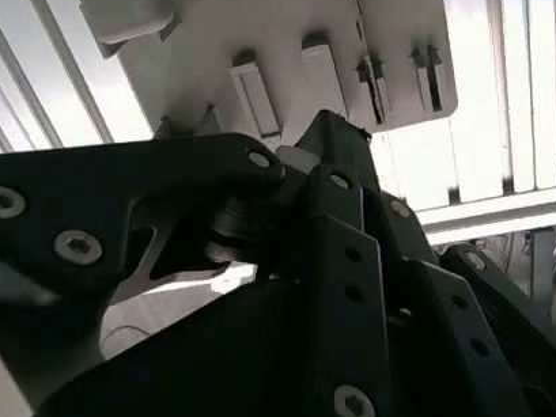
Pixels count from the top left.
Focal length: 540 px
closest between the tray at [276, 0] and the spot at pixel [90, 151]: the spot at pixel [90, 151]
larger camera distance the spot at pixel [161, 385] or the spot at pixel [2, 136]: the spot at pixel [2, 136]
the spot at pixel [90, 151] to the tray at [276, 0] straight line: 257mm
the spot at pixel [235, 404] distance to camera: 69mm
the spot at pixel [37, 273] depth: 70mm
the spot at pixel [170, 117] distance from lens: 373mm
the spot at pixel [117, 64] distance to camera: 360mm
Euclidean the spot at pixel [161, 385]–the spot at pixel [37, 273]: 21mm
